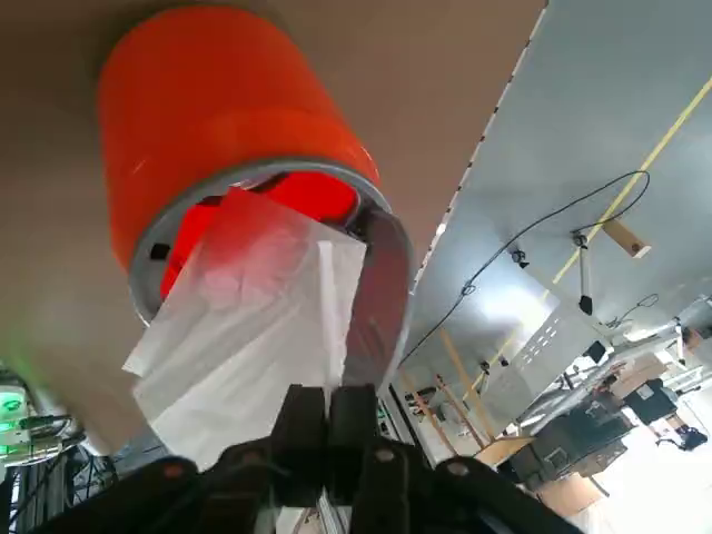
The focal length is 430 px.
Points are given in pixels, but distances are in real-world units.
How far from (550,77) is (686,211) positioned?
194.4 cm

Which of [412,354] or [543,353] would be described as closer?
[543,353]

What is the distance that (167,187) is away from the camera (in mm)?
213

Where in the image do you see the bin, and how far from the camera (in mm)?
(210, 101), 237 mm

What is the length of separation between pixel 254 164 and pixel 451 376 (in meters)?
3.337

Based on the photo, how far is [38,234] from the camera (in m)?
0.408

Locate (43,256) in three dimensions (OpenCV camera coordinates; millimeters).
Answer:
(-316, -15, 427)

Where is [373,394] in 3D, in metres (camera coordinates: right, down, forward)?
(0.004, 0.039, 0.137)

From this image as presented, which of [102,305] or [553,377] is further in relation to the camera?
[553,377]

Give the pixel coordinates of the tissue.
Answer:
(256,323)

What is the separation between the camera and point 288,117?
0.236 metres

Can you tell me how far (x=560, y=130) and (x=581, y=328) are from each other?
0.986m

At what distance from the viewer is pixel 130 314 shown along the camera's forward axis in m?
0.530

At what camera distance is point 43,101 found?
0.331m

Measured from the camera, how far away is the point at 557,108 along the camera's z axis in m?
1.700

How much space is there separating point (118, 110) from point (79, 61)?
0.095m

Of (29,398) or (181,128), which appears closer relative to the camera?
(181,128)

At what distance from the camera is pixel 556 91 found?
5.366 feet

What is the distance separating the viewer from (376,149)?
494 millimetres
